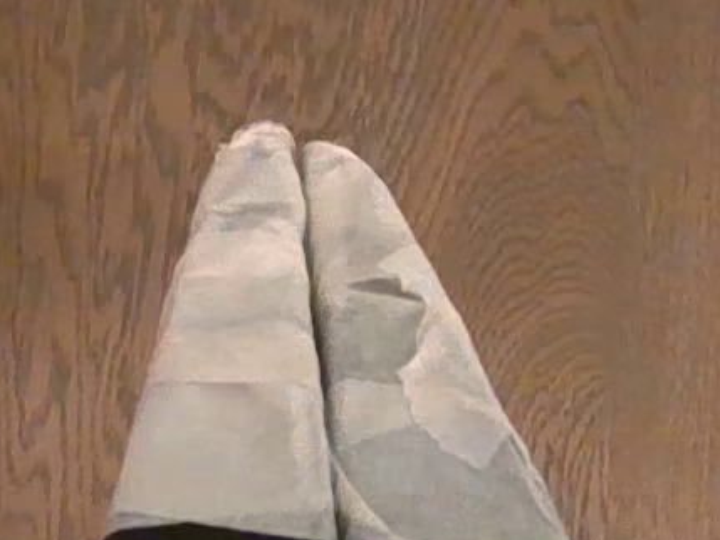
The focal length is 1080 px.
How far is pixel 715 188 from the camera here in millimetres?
694

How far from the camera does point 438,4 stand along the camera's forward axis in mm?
666

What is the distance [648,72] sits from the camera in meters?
0.689

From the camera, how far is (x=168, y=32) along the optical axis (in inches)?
24.94

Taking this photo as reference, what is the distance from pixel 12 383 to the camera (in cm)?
60.2

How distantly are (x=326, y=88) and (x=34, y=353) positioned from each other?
0.233 metres

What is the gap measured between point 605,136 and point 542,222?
0.066 meters

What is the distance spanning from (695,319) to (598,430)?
0.295ft

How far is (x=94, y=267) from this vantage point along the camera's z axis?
616mm

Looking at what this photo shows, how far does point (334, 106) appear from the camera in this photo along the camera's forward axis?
0.649 m

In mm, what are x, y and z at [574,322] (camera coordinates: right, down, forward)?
(124, 30, 671)

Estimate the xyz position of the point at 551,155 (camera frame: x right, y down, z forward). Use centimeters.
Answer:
(11.2, -7.0, 67.4)

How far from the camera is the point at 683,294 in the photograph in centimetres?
68.6

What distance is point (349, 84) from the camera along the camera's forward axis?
0.652 m

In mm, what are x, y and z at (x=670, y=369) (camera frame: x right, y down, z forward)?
(181, 58, 682)

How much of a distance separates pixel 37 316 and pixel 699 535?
0.409 metres
